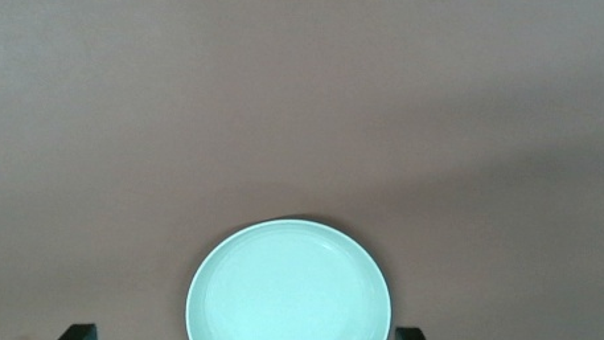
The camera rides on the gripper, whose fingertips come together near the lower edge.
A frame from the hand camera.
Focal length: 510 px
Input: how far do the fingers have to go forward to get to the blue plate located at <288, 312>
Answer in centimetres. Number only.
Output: 33.8
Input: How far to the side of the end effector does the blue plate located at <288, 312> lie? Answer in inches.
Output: right: 0.7
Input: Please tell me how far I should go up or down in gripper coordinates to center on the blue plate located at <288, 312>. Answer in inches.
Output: down: 5.6
